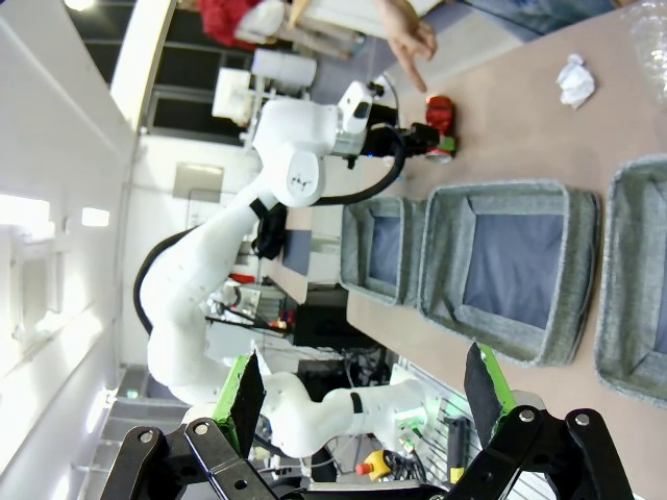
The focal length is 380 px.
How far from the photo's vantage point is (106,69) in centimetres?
375.8

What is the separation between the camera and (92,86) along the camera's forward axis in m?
2.958

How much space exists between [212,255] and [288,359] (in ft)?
8.326

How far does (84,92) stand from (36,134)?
3.394ft

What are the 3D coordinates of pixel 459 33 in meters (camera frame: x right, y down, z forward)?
(0.803, -1.402, 2.017)

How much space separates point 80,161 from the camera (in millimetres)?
2988

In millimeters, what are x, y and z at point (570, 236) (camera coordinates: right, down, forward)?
(263, -23, 363)

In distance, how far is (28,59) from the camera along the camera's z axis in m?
1.650

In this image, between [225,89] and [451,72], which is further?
[225,89]

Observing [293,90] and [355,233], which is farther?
[293,90]

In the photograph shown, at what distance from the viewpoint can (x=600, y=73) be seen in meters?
0.371

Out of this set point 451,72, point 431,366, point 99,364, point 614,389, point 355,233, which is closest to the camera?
point 614,389

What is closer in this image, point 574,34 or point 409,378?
point 574,34

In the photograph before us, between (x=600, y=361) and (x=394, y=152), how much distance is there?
47.2 centimetres

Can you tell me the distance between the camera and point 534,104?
19.53 inches

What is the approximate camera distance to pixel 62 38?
2.058 m

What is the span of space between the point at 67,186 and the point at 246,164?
116.99 inches

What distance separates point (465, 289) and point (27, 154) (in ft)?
9.016

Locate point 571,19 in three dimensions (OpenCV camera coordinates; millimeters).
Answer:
(430, -426, 485)

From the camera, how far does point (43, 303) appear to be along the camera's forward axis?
2313mm

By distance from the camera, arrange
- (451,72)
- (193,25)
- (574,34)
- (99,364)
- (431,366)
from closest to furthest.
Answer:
(574,34) → (431,366) → (451,72) → (99,364) → (193,25)

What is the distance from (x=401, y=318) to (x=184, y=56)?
208.15 inches

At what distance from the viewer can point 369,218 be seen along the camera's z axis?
97.9 cm
